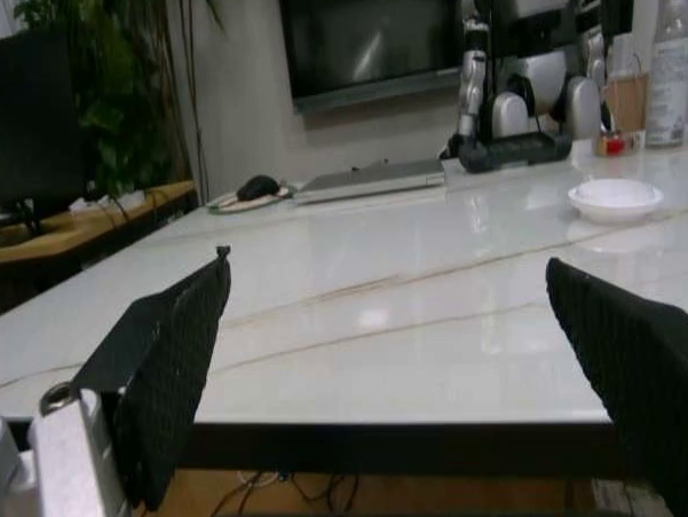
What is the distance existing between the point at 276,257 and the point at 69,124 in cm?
100.3

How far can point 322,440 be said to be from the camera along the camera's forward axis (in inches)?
9.37

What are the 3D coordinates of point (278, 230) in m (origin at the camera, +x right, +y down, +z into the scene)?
(-0.108, -0.034, 0.621)

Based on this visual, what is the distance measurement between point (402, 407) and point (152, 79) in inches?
113.96

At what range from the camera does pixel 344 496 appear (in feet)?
4.015

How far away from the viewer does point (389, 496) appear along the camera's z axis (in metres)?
1.194

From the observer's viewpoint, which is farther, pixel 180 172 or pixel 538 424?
pixel 180 172

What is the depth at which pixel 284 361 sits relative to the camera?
0.290 m

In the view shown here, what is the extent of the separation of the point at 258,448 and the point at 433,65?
2.392 meters

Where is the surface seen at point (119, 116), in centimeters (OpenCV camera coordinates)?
(-140.0, -66.4, 231.9)

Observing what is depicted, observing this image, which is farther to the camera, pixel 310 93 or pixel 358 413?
pixel 310 93

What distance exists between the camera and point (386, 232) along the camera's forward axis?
1.685 ft

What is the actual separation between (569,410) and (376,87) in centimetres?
237.7

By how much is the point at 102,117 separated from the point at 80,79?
0.793ft

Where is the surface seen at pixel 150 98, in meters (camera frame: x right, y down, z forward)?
(-1.335, -0.830, 2.567)

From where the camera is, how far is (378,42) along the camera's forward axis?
2361mm

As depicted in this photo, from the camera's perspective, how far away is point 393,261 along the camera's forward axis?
423 mm

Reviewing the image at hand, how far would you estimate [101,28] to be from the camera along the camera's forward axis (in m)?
2.224

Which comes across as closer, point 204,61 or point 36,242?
point 36,242

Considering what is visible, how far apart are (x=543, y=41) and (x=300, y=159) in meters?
1.962

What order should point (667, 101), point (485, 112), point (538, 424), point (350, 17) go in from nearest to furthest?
point (538, 424), point (667, 101), point (485, 112), point (350, 17)

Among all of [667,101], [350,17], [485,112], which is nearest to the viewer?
[667,101]

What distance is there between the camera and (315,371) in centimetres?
27.4
